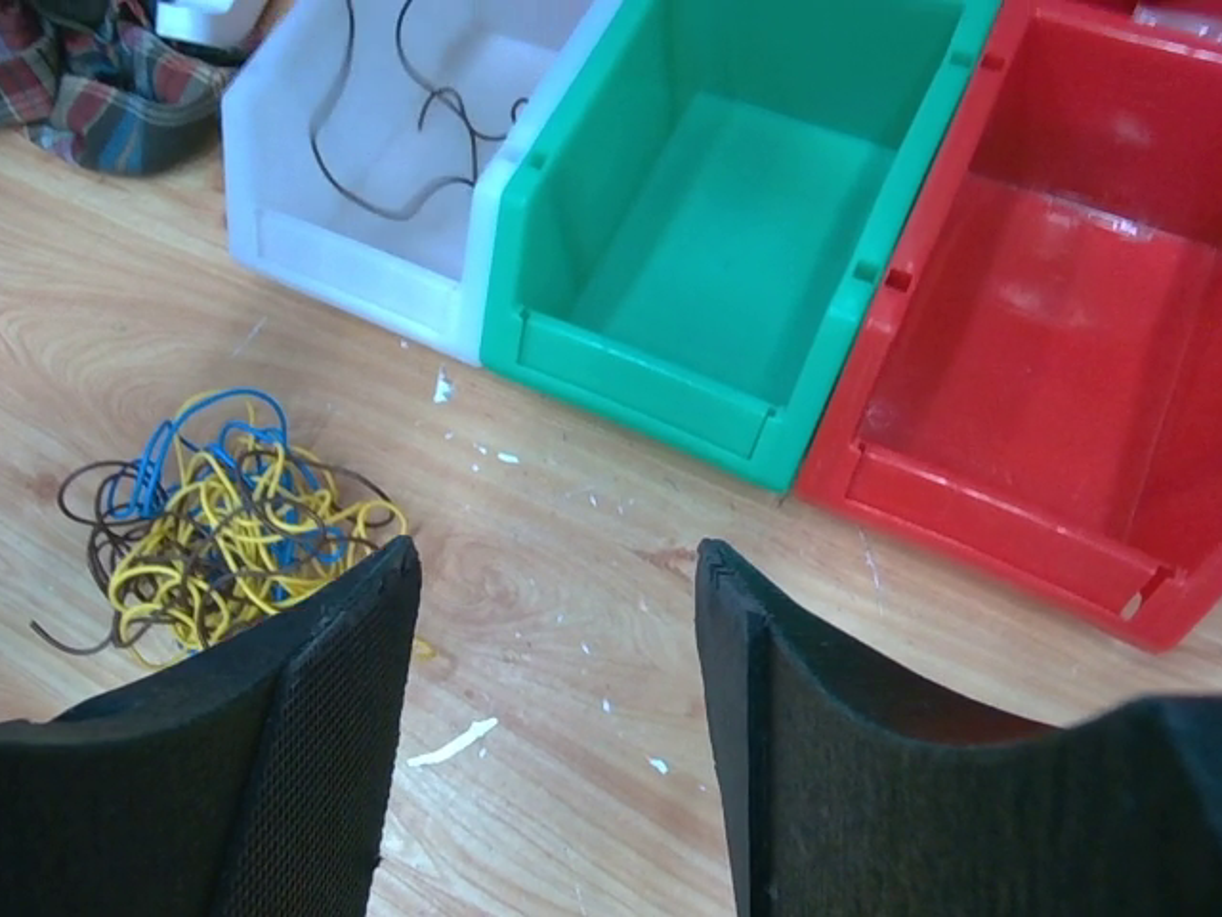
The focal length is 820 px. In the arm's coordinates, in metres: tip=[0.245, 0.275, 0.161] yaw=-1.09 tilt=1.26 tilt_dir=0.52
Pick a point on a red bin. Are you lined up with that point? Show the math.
Red bin: pixel (1079, 425)
Spot straight below the gripper: (627, 673)
Offset right in the image ≈ 0.166 m
Offset up in the image ≈ 0.085 m
Image right, in the arm's axes = (cos(yaw), sin(yaw)) = (cos(-1.09), sin(-1.09)) = (0.462, -0.887)
Image up, in the arm's axes = (-sin(yaw), cos(yaw)) = (0.887, 0.462)
Move = offset right × image right + offset up × image up = 0.166 × (0.462, -0.887) + 0.085 × (0.887, 0.462) = (0.152, -0.108) m
Goal = tip + move = (0.245, 0.275) + (0.152, -0.108) = (0.397, 0.167) m
Distance to move = √(0.152² + (-0.108)²) = 0.186 m
Lined up (within 0.02 m)? 0.186 ≥ 0.02, so no
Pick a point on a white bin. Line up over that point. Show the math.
White bin: pixel (394, 268)
Spot straight below the gripper: (627, 673)
Offset right in the image ≈ -0.081 m
Offset up in the image ≈ 0.140 m
Image right, in the arm's axes = (cos(yaw), sin(yaw)) = (cos(-1.09), sin(-1.09)) = (0.462, -0.887)
Image up, in the arm's axes = (-sin(yaw), cos(yaw)) = (0.887, 0.462)
Move = offset right × image right + offset up × image up = -0.081 × (0.462, -0.887) + 0.140 × (0.887, 0.462) = (0.087, 0.137) m
Goal = tip + move = (0.245, 0.275) + (0.087, 0.137) = (0.332, 0.412) m
Distance to move = √(0.087² + 0.137²) = 0.162 m
Lined up to begin with (within 0.02 m)? 0.162 ≥ 0.02, so no
